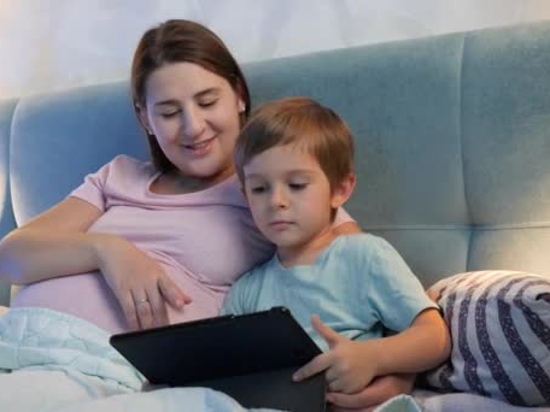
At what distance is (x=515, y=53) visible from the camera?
118 centimetres

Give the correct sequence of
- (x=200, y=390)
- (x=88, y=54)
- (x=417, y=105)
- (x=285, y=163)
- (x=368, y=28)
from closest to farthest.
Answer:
(x=200, y=390)
(x=285, y=163)
(x=417, y=105)
(x=368, y=28)
(x=88, y=54)

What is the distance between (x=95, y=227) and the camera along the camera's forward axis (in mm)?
1328

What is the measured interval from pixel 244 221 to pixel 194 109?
203 millimetres

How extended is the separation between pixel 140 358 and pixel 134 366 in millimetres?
50

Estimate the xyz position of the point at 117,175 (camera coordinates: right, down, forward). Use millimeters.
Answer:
(-284, -56, 1403)

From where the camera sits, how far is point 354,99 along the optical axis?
1.33m

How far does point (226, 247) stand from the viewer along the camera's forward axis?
1239 mm

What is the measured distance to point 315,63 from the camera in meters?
1.39

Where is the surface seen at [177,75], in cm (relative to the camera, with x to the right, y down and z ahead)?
(-16, -22, 129)

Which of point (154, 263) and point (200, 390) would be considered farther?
point (154, 263)

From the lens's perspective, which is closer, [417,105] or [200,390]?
[200,390]

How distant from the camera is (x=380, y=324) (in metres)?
1.08

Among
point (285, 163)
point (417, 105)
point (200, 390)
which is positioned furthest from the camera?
point (417, 105)

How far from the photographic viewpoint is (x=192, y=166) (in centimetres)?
131

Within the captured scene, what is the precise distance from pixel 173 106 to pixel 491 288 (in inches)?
24.0

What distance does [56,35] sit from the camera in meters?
2.04

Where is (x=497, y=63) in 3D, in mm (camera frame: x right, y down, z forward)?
(344, -221, 1190)

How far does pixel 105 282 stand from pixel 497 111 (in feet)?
2.18

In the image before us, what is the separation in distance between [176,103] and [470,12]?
0.55 m

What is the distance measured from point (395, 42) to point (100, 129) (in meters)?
0.68

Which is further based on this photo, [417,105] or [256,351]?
[417,105]

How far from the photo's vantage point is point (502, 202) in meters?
1.17
